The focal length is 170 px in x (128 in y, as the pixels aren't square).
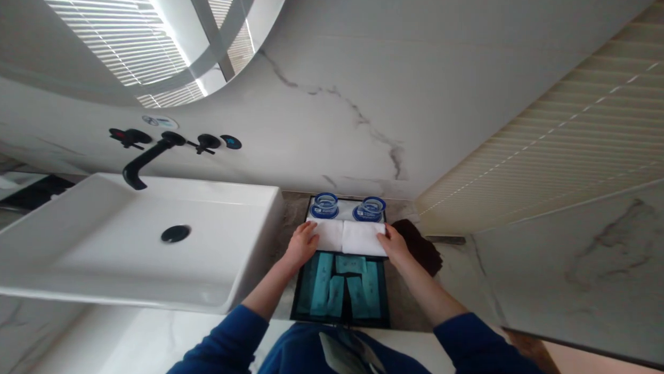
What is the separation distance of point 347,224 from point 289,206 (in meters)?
0.280

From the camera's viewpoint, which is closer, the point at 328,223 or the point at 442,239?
the point at 328,223

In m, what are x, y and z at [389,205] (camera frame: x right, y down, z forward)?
(0.244, 0.106, 0.729)

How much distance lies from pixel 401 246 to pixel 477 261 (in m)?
1.532

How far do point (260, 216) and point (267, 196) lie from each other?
0.288 ft

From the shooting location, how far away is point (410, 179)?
0.608m

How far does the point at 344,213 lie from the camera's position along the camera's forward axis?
57.3 cm

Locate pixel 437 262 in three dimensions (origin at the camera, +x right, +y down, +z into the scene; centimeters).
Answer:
(32.4, 31.0, 53.0)

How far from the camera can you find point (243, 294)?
0.330 metres

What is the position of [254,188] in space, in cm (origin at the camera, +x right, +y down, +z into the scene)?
(-24.9, 0.8, 53.1)

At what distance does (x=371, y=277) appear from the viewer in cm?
48.5

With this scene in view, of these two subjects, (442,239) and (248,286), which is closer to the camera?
(248,286)

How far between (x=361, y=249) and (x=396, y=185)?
1.153ft

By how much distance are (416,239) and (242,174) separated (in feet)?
2.151

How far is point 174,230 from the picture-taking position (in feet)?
1.707

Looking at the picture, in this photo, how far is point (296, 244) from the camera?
37.3 cm

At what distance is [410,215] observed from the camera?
0.690m

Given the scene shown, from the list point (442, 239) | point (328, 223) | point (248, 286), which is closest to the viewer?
point (248, 286)

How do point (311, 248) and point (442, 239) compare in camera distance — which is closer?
point (311, 248)

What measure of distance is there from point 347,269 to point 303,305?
16.0 centimetres

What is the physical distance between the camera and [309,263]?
491 mm

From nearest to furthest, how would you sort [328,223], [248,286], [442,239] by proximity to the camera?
[248,286] → [328,223] → [442,239]

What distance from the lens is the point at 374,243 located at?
44.1cm
